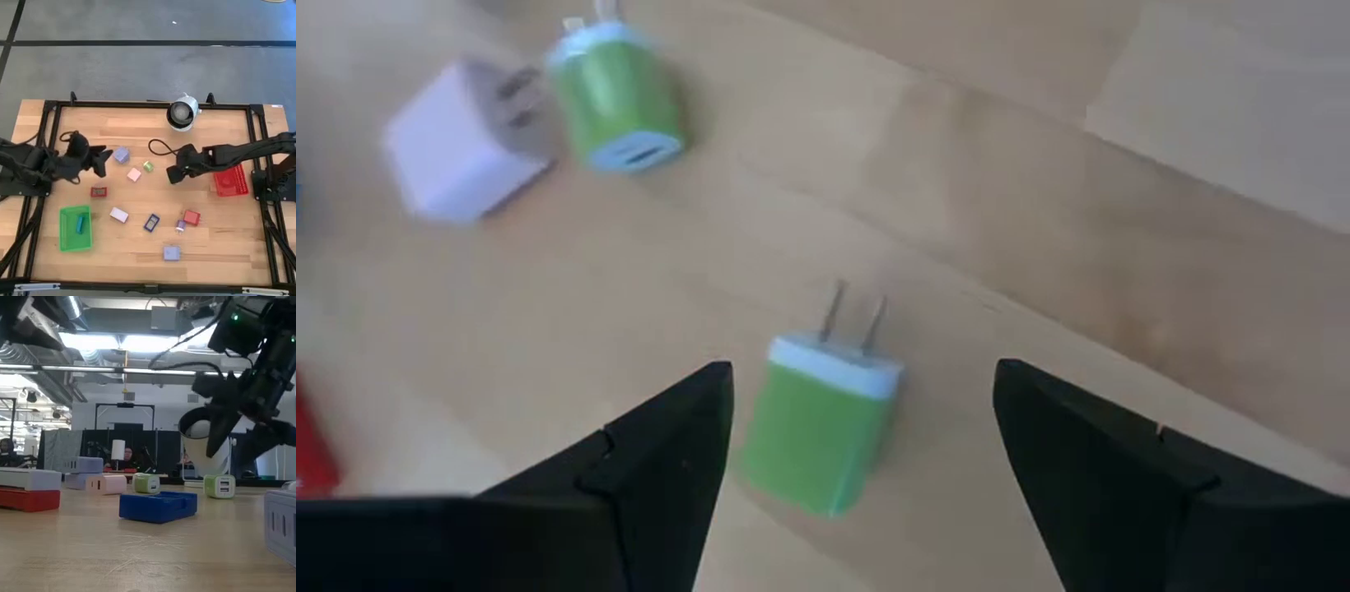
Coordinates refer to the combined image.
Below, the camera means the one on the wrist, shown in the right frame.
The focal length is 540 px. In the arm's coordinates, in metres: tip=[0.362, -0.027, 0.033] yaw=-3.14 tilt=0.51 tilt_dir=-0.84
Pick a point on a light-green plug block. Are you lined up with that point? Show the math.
Light-green plug block: at (822, 418)
Spot straight below the gripper: (914, 362)
Offset right in the image ≈ -0.018 m
Offset up in the image ≈ -0.012 m
Image right, in the arm's axes = (cos(yaw), sin(yaw)) = (cos(-3.14), sin(-3.14)) = (-1.000, -0.002)
Image up, in the arm's axes = (-sin(yaw), cos(yaw)) = (0.002, -1.000)
Move = offset right · image right + offset up · image up = -0.018 · (-1.000, -0.002) + (-0.012) · (0.002, -1.000) = (0.018, 0.012) m
New position = tip + move = (0.362, -0.027) + (0.018, 0.012) = (0.380, -0.015) m
Distance to move = √(0.018² + 0.012²) = 0.022 m
Lined up (within 0.02 m)? 0.022 ≥ 0.02, so no
